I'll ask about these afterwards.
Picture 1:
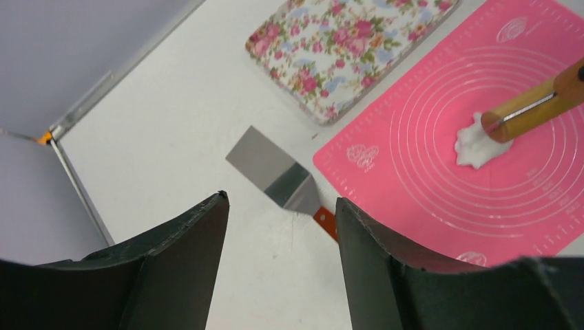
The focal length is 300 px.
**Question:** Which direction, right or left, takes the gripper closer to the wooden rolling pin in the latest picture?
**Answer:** right

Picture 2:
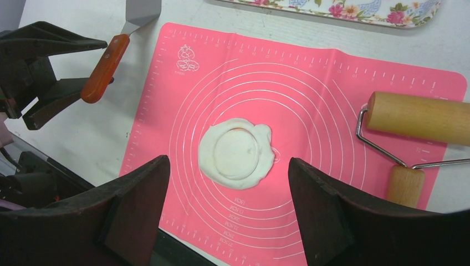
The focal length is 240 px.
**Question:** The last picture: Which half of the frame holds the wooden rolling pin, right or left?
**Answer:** right

